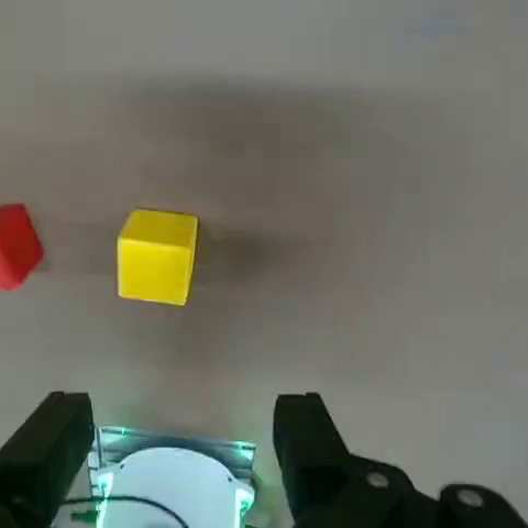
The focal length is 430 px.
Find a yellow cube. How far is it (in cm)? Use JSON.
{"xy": [157, 239], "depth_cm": 28.4}
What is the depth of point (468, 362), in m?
0.379
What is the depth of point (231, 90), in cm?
27.2
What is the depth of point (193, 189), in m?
0.310
